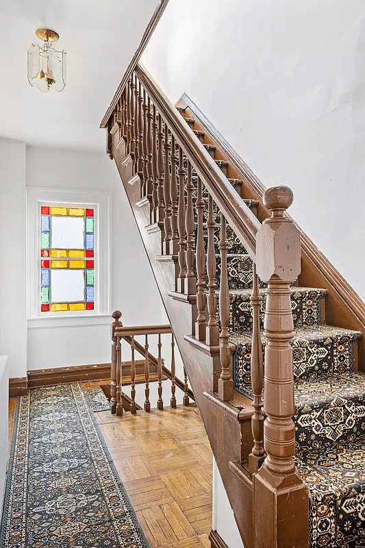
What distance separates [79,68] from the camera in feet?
9.45

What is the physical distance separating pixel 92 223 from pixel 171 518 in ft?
12.0

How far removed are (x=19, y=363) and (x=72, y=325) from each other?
740 mm

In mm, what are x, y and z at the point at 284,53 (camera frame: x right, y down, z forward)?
(707, -1530, 2723)

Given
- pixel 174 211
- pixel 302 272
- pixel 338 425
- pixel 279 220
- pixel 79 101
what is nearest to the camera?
pixel 279 220

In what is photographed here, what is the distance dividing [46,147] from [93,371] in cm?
277

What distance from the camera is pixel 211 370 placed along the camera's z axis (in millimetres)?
1702

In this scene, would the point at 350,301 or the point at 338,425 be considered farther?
the point at 350,301

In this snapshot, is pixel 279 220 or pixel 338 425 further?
pixel 338 425

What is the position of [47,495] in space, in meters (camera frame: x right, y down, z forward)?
(-0.83, 1.36, 2.42)

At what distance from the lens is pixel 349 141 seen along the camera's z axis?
2182 millimetres

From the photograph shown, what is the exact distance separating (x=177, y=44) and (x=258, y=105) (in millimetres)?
2150

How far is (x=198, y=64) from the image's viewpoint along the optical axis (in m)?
4.10

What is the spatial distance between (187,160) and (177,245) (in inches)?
19.2

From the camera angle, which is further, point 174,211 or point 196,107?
point 196,107

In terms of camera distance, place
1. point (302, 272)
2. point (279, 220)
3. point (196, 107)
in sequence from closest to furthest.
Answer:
point (279, 220) → point (302, 272) → point (196, 107)

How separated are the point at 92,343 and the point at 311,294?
10.9ft

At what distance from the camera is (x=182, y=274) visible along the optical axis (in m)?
2.04

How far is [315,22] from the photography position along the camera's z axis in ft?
7.92

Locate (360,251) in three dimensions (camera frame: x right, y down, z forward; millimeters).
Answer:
(975, -126, 2152)

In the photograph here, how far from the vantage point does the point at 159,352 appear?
3820 millimetres

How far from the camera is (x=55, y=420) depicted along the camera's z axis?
3609 millimetres

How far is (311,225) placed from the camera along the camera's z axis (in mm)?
2545
